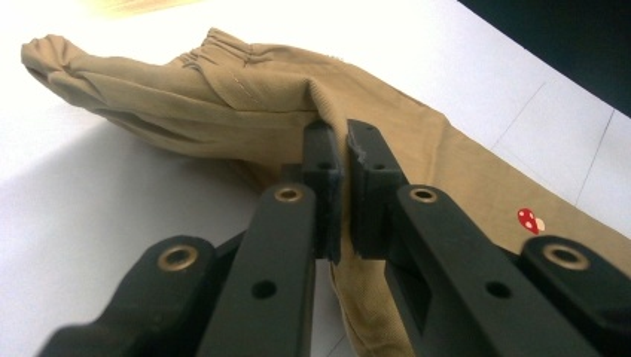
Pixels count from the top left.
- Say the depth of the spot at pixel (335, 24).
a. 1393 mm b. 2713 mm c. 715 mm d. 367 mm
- d.
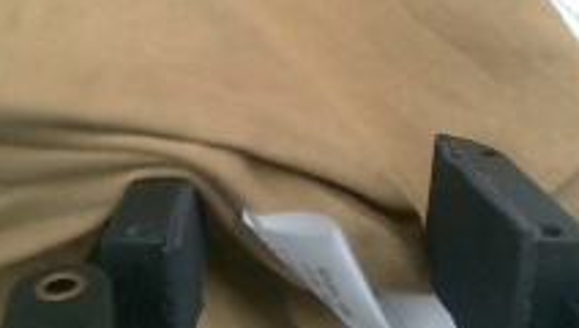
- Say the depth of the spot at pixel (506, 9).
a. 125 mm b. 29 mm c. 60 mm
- a.
